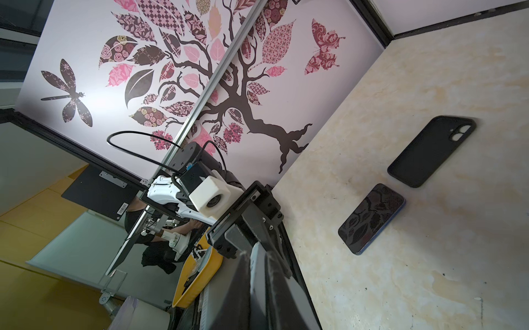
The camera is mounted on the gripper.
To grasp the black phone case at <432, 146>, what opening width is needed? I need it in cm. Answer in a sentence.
It's about 7.3 cm across.
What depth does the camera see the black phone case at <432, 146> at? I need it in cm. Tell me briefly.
Maybe 37.1 cm.
